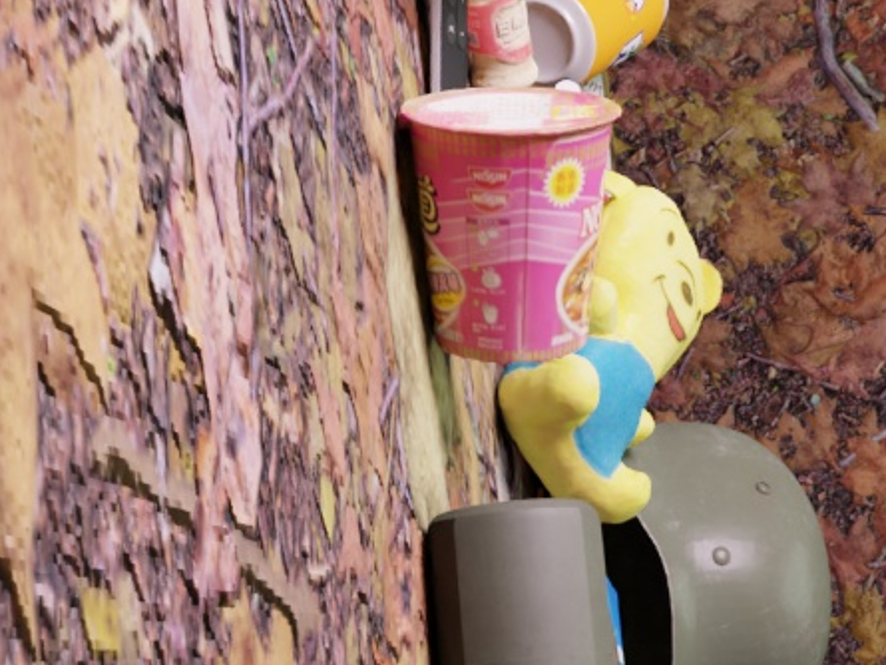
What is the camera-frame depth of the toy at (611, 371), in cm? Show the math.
Opposite edges: (684, 222), (546, 489)
Physical size parallel to the image plane ~ 17.9 cm
Size in pixels = sqrt((684 - 546)**2 + (489 - 222)**2) = 301 px
Focal length ~ 1830 px
Distance from the camera = focal length * physical size / size in pixels = 1830 * 17.9 / 301 = 108.8 cm
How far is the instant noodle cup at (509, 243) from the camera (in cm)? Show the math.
Opposite edges: (509, 88), (509, 365)
Physical size parallel to the image plane ~ 12.3 cm
Size in pixels = 365 - 88 = 277 px
Distance from the camera = focal length * physical size / size in pixels = 1830 * 12.3 / 277 = 81.3 cm
